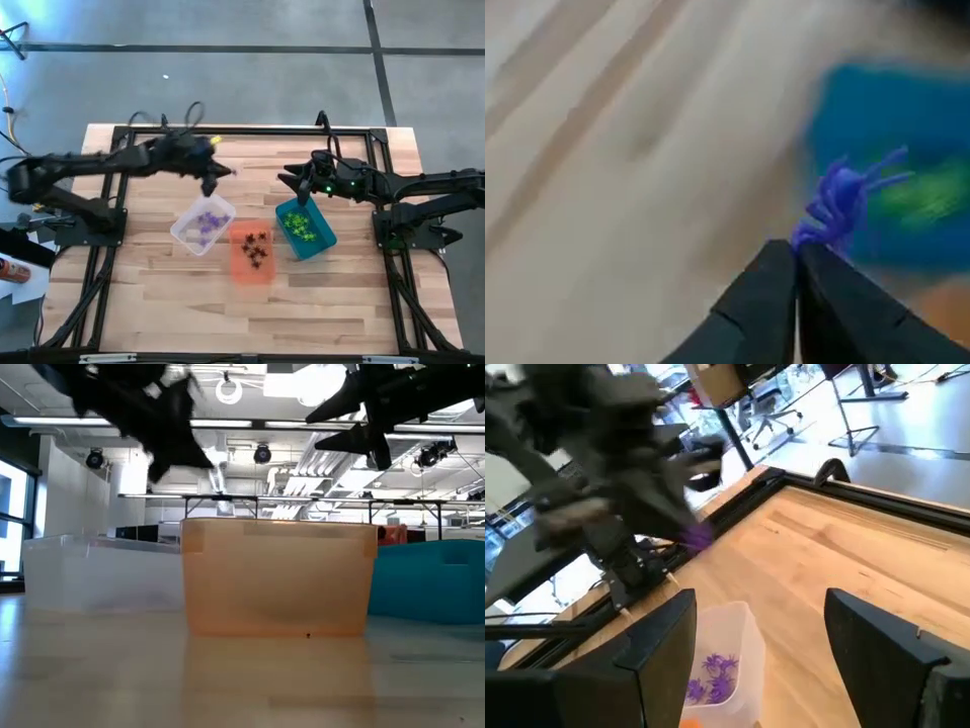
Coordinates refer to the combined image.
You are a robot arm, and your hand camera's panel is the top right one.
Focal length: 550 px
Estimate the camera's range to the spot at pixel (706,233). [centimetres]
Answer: 32.6 cm
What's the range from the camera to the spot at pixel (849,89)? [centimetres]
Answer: 37.3 cm
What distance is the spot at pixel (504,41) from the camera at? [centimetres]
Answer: 35.9 cm
